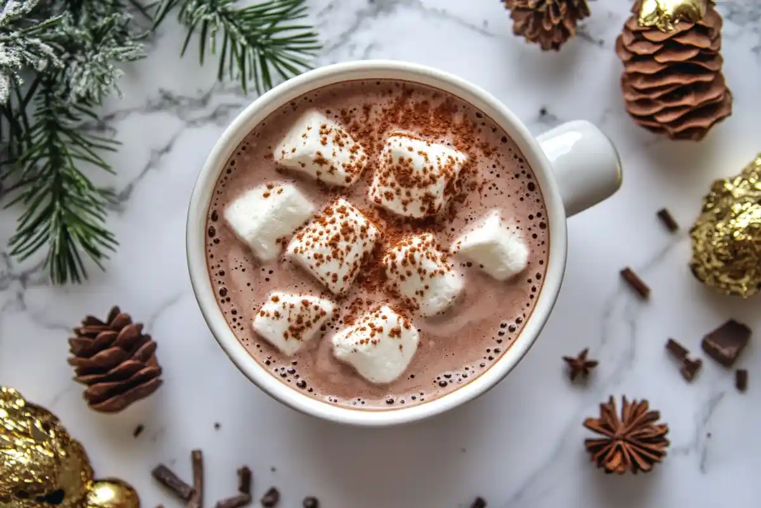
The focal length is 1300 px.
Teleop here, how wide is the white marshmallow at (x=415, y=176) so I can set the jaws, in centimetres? About 2.4 centimetres
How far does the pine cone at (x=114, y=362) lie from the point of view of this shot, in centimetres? About 38.5 centimetres
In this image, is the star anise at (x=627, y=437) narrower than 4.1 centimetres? Yes
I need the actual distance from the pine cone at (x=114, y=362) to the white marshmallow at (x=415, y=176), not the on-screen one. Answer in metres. About 0.108 metres
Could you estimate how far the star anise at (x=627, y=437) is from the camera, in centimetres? About 39.2 centimetres
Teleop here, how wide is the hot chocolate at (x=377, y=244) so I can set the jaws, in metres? About 0.090 metres
